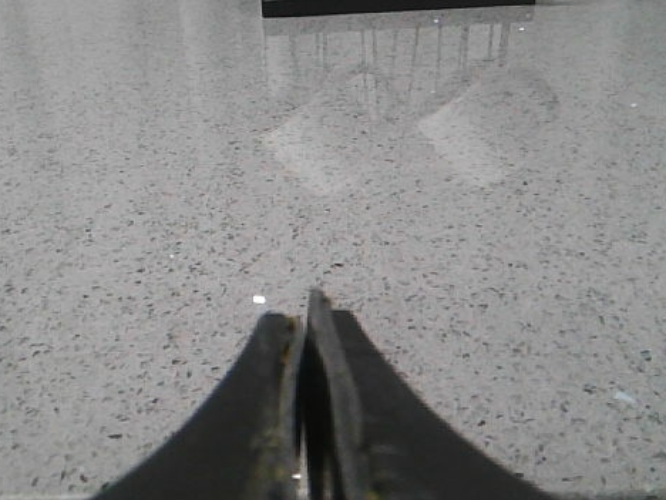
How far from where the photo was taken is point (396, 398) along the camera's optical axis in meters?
0.085

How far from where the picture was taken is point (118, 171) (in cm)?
32.4

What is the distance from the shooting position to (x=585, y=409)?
0.199 metres

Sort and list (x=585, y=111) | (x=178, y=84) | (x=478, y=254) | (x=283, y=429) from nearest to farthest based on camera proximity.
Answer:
(x=283, y=429), (x=478, y=254), (x=585, y=111), (x=178, y=84)

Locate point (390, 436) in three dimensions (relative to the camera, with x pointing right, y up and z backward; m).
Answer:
(0.006, -0.019, -0.075)

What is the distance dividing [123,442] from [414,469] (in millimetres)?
140

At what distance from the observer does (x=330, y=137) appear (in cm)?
35.3

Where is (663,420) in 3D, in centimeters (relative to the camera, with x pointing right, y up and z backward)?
(8.7, -4.5, -19.6)

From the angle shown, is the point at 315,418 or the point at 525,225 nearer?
the point at 315,418

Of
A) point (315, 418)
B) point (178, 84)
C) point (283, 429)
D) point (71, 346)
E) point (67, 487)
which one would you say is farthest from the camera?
point (178, 84)

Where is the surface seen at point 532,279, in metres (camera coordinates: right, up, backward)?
(0.069, -0.010, -0.249)

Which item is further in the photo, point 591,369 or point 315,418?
point 591,369

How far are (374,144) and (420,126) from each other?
0.033 m

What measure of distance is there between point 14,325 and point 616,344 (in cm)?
19.1

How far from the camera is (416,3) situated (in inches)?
22.24

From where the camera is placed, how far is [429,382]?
0.679 ft

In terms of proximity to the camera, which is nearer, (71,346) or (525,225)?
(71,346)

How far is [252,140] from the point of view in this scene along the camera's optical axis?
0.352 metres

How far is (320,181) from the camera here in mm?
313

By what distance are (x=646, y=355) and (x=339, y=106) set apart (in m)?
0.223

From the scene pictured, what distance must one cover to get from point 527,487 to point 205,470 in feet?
0.097

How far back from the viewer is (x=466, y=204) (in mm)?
293

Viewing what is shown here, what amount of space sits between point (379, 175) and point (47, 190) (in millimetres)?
149
